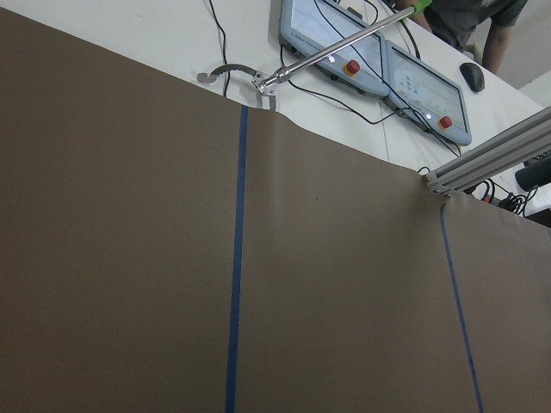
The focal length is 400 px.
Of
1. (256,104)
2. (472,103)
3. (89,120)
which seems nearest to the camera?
(89,120)

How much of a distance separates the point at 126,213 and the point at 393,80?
2.523 feet

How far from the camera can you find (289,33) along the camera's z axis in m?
0.805

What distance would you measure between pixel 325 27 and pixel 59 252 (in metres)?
0.752

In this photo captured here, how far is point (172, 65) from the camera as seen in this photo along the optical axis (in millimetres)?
654

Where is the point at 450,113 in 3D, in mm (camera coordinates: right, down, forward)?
(462, -254, 1059)

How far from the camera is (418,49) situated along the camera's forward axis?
117.4cm

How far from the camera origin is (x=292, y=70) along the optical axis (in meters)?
0.754

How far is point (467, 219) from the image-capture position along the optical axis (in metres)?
0.753

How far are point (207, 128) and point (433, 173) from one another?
0.415m

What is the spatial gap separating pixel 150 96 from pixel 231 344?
0.301m

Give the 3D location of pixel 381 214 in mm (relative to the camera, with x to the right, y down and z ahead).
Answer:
(166, 9, 626)

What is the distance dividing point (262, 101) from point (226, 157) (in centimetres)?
25.8

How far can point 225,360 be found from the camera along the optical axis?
406 millimetres

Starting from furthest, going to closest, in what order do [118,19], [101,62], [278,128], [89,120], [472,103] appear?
[472,103], [118,19], [278,128], [101,62], [89,120]

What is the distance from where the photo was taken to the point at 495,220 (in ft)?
2.654

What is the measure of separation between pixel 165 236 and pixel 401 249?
36.9 cm

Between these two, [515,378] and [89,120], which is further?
[515,378]

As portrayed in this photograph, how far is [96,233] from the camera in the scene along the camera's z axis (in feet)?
1.266

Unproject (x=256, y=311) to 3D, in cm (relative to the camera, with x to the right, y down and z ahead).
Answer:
(-2.2, 11.4, 44.4)

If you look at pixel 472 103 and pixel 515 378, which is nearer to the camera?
pixel 515 378

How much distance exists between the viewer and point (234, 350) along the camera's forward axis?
1.360 feet

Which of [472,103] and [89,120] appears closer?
[89,120]
